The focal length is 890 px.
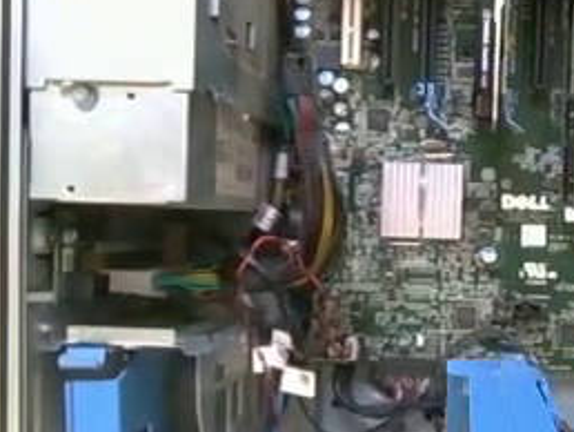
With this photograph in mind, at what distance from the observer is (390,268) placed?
0.491 metres

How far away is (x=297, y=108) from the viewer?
42.9 cm

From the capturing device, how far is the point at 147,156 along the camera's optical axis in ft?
1.189

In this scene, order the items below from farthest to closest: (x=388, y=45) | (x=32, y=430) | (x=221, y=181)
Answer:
(x=388, y=45), (x=221, y=181), (x=32, y=430)

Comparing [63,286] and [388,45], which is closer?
[63,286]

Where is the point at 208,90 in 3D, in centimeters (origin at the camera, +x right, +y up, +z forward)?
(-3.1, 5.1, 37.6)

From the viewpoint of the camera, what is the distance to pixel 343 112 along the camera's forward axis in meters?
0.494

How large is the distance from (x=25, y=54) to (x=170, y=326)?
0.121m

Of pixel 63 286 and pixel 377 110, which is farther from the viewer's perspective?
pixel 377 110

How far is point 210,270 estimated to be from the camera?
1.500 ft

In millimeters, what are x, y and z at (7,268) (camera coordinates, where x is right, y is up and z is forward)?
(-109, -22, 373)

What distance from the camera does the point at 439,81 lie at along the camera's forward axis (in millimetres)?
487

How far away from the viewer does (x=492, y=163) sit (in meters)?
0.481

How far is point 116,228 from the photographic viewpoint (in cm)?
42.9

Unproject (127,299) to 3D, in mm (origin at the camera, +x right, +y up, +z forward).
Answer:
(-70, -38, 414)

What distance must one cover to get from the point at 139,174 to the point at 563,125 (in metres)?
0.238

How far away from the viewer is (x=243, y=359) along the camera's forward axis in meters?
0.438

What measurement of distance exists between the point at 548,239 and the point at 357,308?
0.373 ft

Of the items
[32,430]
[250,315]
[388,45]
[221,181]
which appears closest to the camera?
[32,430]

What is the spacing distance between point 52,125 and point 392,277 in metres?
0.204

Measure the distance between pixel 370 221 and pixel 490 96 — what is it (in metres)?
0.111

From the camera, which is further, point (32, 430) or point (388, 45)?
point (388, 45)

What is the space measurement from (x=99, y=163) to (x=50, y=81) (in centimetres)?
3.7
